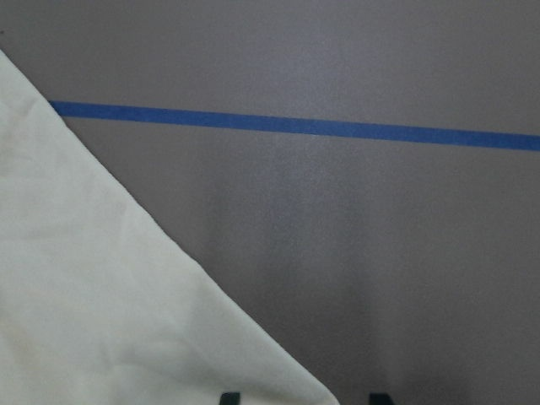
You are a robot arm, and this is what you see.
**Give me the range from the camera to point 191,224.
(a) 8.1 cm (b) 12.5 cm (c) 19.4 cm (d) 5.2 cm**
c

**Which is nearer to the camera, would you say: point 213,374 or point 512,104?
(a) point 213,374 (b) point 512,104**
a

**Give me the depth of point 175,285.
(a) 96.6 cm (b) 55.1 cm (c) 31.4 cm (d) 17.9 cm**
d

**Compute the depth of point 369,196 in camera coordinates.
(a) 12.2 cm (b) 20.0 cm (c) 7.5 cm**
b

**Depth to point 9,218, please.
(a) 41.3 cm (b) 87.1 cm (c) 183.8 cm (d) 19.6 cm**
d

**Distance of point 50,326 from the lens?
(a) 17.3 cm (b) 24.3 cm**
a

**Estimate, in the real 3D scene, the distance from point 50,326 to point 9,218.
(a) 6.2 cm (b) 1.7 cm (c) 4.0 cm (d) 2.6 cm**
a

